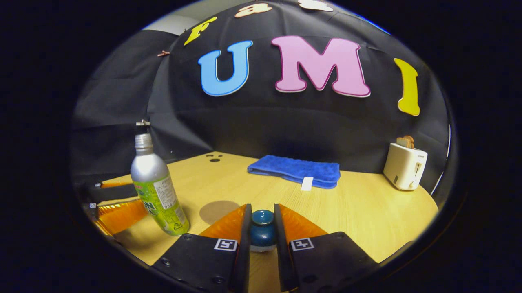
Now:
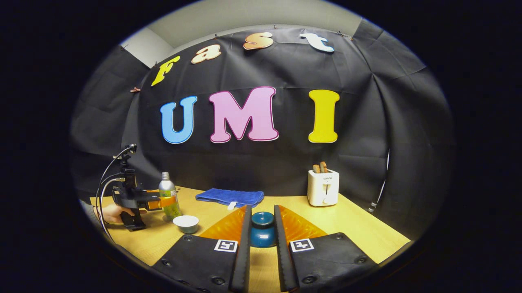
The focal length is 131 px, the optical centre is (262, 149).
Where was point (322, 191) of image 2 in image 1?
[413, 172]
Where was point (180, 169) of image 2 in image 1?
[226, 129]
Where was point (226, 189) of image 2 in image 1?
[287, 157]
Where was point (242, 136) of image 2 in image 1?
[324, 86]
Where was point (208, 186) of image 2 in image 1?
[263, 152]
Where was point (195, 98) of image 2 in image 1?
[249, 42]
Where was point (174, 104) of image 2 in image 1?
[219, 52]
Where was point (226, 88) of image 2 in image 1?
[294, 33]
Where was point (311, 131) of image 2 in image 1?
[401, 97]
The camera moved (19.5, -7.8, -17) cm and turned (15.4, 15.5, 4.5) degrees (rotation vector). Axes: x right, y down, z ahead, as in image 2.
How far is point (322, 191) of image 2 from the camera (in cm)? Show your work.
Same point in image 1: (413, 172)
Lens distortion: too large to triangulate
Estimated depth ≈ 46.9 cm
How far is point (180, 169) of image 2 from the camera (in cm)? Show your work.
Same point in image 1: (226, 129)
Lens distortion: too large to triangulate
Estimated depth ≈ 76.8 cm
